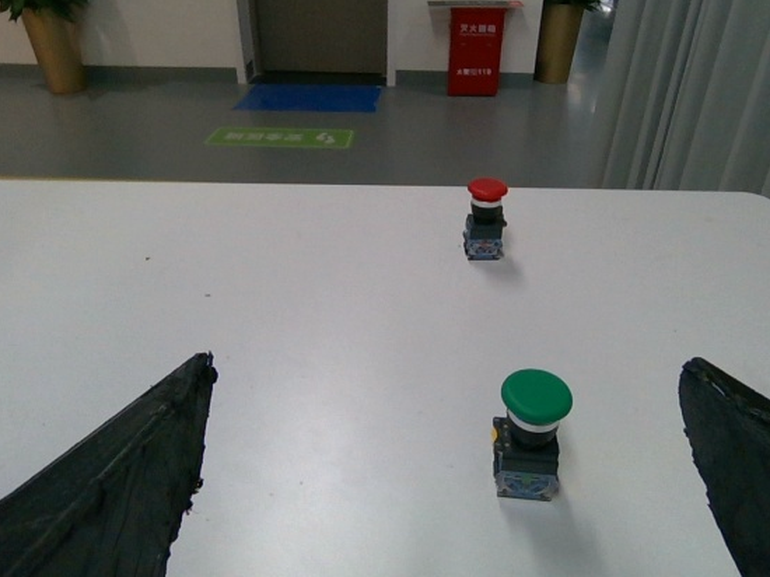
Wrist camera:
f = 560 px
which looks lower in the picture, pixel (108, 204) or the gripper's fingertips The gripper's fingertips.
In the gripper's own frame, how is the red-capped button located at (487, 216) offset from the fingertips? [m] Right 0.08 m, down 0.17 m and forward 0.40 m.
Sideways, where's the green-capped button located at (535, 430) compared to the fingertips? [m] Right 0.07 m.
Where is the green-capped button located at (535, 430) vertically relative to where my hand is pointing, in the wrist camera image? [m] Down 0.16 m.
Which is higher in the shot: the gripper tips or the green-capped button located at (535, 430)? The gripper tips.
